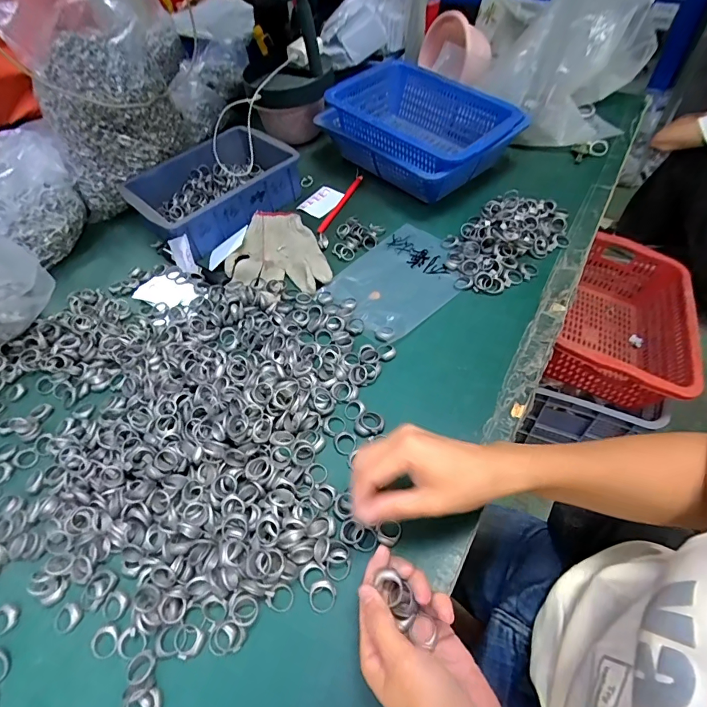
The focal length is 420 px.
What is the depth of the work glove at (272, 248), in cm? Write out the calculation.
Edge pixels: (224, 270), (332, 271)
Actual size ≈ 15.6 cm
Size in pixels = √((332 - 224)² + (271 - 270)²) = 108 px
Distance = focal length × actual size / size in pixels = 420 × 15.6 / 108 = 60.7 cm
